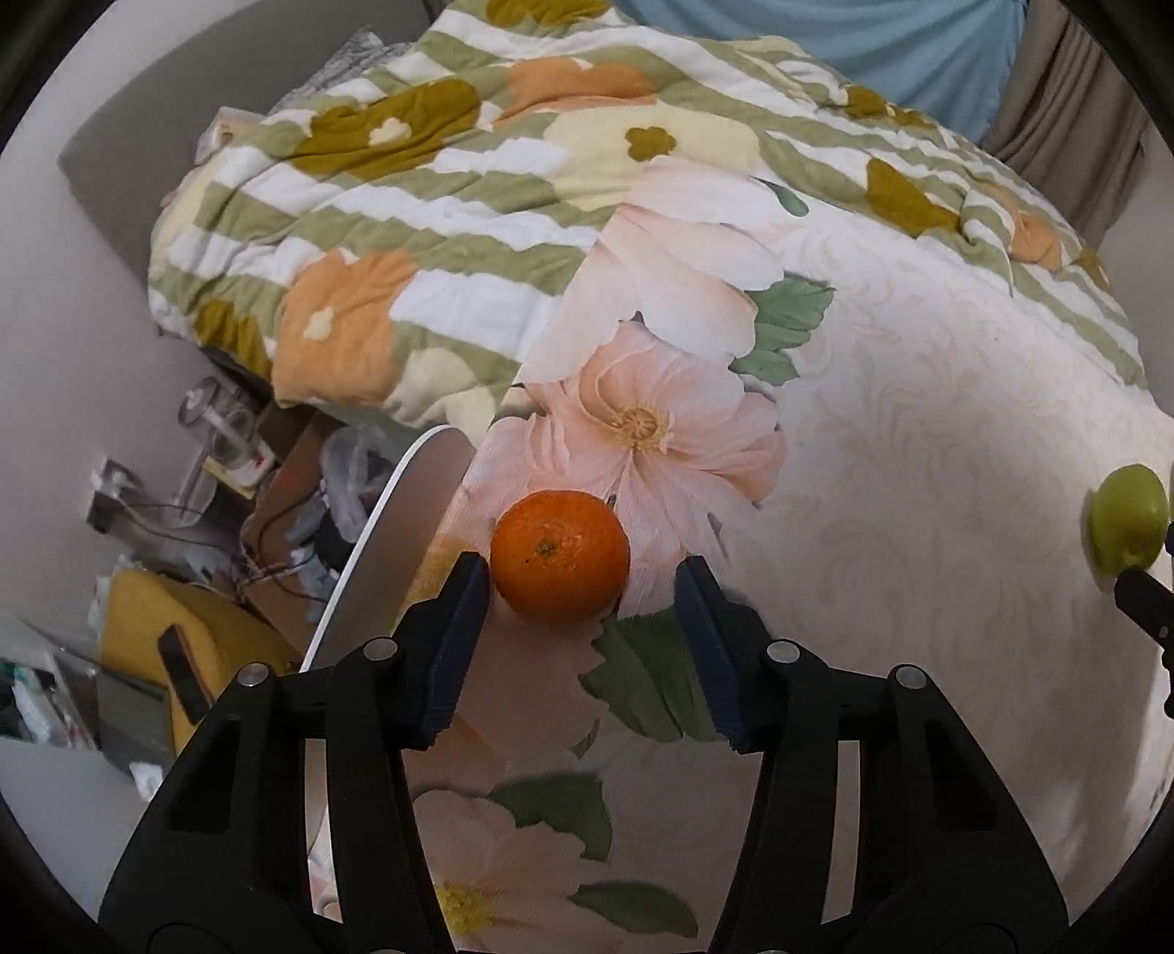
estimated width of the orange (cm) = 3.5
the orange camera distance (cm) = 10.2
the bed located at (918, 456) camera distance (cm) = 13.4
